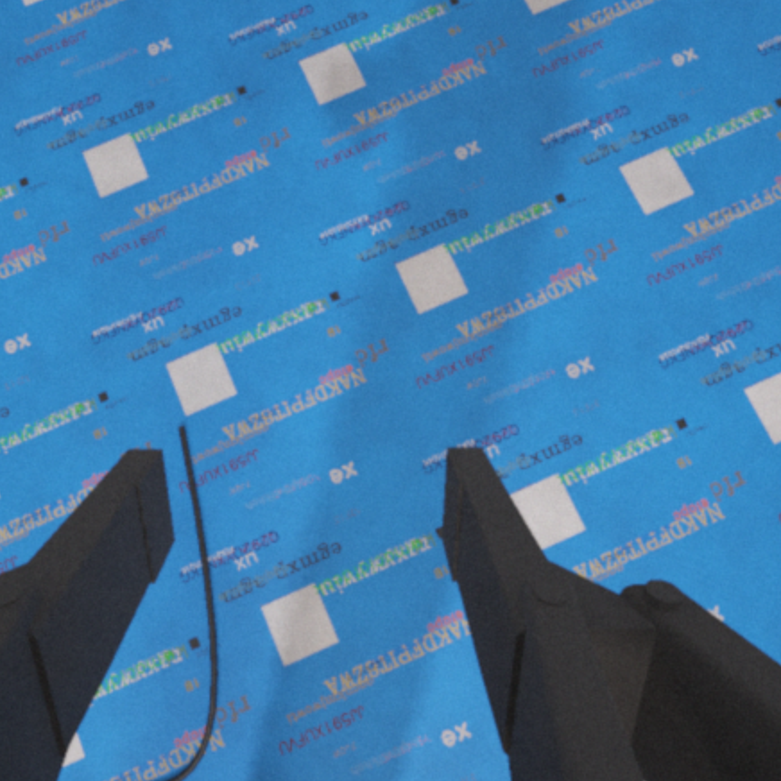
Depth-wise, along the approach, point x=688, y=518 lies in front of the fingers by 8.1 in.
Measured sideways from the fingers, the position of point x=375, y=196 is 1.1 in to the right.
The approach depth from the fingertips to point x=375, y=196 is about 12.8 in.
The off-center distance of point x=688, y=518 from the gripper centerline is 9.2 in to the right.
